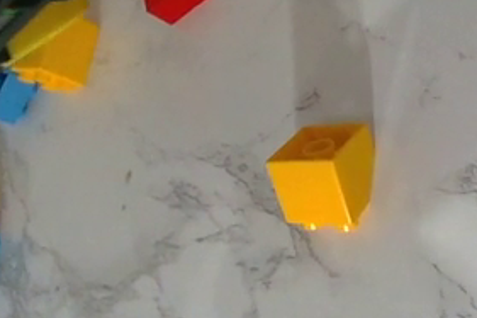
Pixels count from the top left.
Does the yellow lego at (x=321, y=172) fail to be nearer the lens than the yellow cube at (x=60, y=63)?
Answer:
no
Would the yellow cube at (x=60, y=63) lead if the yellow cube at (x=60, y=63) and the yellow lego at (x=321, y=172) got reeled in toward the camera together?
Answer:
no
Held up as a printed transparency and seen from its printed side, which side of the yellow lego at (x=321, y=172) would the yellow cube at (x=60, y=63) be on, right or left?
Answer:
left
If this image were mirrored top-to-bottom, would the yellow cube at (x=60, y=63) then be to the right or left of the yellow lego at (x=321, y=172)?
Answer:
left
